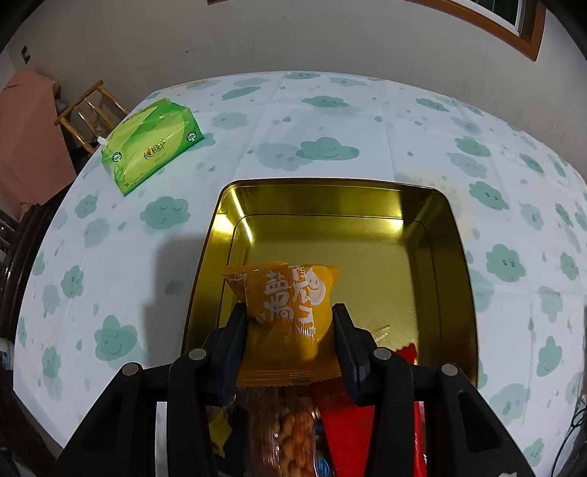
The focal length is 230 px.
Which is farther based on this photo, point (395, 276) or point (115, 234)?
point (115, 234)

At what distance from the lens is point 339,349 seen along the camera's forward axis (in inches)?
3.46

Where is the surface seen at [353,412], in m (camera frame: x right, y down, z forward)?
(0.032, 0.090, 0.095)

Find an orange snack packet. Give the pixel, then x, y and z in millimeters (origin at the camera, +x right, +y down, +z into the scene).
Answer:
(288, 307), at (-2, 30, 98)

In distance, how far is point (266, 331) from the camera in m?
0.09

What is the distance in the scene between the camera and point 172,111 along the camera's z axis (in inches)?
9.33

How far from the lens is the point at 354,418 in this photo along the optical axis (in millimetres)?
94

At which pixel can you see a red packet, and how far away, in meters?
(352, 429), 0.091 meters

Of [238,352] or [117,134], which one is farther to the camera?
[117,134]

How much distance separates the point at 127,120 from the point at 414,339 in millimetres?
404

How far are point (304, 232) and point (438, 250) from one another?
0.377ft

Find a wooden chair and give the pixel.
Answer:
(86, 113)

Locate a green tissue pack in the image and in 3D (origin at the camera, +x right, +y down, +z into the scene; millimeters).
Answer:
(151, 147), at (-174, -115, 236)

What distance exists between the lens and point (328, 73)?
1.241 feet

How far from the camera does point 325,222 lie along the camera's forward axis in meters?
0.20

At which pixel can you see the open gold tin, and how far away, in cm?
[459,258], 13.2 cm

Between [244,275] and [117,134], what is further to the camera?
[117,134]

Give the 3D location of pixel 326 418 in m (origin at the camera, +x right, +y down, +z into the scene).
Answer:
(0.018, 0.096, 0.098)

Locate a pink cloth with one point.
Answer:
[22, 136]

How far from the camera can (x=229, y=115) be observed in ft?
1.03

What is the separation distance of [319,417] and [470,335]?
0.10 metres

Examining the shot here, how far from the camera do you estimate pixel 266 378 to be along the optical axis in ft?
0.30

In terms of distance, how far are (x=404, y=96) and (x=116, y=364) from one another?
0.55 m
